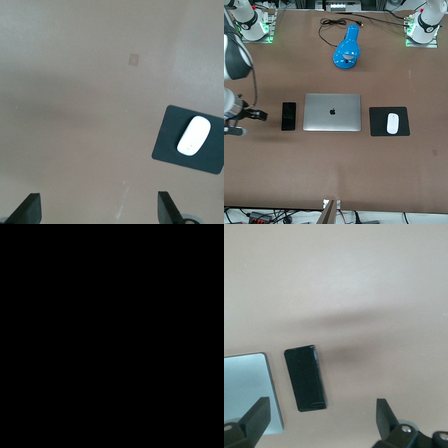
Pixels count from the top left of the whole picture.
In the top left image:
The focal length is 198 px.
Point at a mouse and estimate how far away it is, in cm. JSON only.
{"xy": [194, 135], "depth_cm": 52.7}
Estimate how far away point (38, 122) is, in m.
0.557
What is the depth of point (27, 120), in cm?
55.7
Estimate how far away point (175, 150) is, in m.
0.561
